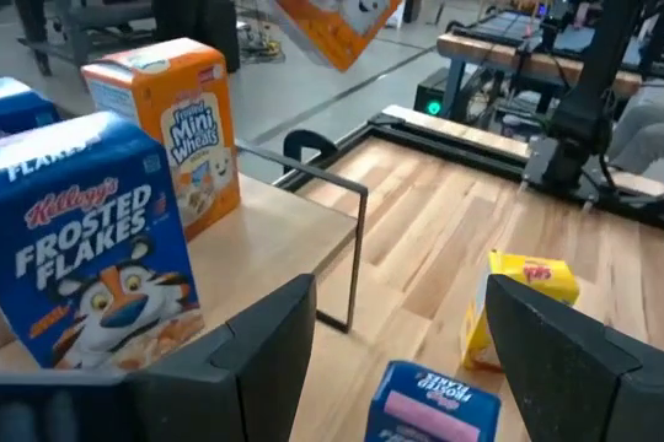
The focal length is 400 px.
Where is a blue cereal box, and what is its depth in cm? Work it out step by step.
Pixel: (429, 407)
Edges: (373, 401), (498, 401)
Apparent size = 498 - 373 = 125 px
Actual size ≈ 7.6 cm
Distance = focal length · actual size / apparent size = 400 · 7.6 / 125 = 24.3 cm
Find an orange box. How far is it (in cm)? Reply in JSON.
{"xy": [159, 84], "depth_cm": 22.8}
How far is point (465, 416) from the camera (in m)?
0.229
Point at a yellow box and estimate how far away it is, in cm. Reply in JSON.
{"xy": [544, 274], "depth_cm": 33.5}
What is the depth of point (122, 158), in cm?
15.5
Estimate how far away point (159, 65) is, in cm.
22.9
